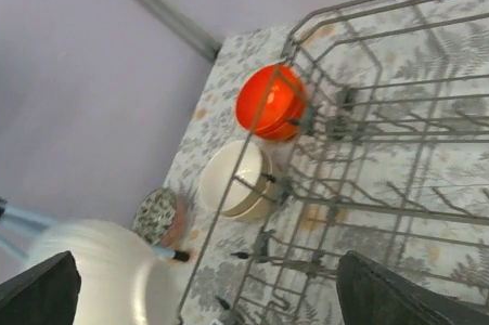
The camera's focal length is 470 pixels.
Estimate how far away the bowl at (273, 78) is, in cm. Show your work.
True size ≈ 11.1 cm
Edge pixels: (260, 136), (282, 65)
Size in the image = √((282 − 260)² + (136 − 65)²) = 74 px
Distance from the camera = focal length × true size ÷ size in the image = 470 × 11.1 ÷ 74 = 70.5 cm
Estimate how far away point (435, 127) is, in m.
0.582
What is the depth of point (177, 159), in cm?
95.6
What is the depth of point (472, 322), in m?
0.085
